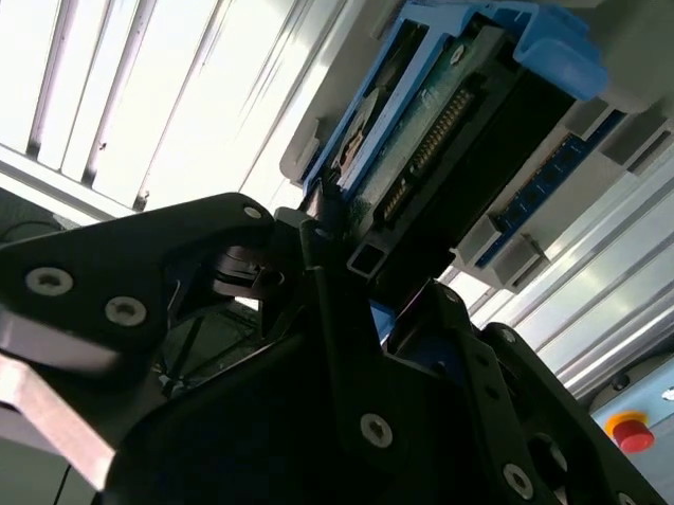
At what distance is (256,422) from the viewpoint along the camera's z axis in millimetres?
65

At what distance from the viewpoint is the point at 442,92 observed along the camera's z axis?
109 millimetres

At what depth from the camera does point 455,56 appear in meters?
0.112

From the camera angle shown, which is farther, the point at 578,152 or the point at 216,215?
the point at 578,152

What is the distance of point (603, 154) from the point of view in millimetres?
279

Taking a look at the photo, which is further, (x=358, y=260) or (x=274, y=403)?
(x=358, y=260)

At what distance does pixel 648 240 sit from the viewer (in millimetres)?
326

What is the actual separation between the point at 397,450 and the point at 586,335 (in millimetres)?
385

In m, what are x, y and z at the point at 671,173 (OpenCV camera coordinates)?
(0.238, -0.057, 0.297)

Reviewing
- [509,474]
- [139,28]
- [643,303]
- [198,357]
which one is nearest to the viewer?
[509,474]

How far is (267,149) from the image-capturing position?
0.295 m

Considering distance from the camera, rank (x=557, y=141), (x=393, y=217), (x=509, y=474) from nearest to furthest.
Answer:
(x=509, y=474) < (x=393, y=217) < (x=557, y=141)

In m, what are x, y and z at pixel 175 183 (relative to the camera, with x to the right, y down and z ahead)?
(-0.120, -0.051, 0.311)

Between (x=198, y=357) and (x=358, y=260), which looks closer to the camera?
(x=358, y=260)

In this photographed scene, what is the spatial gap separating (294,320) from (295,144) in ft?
0.698

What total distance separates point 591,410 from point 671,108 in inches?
10.98

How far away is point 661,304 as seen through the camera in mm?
358

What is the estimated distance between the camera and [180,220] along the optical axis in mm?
93

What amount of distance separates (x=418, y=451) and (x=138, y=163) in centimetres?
29.8

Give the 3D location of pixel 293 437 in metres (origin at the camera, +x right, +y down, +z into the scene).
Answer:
(-0.007, 0.029, 0.066)

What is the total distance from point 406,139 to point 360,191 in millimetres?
26

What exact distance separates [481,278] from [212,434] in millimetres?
307

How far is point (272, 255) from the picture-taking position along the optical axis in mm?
111
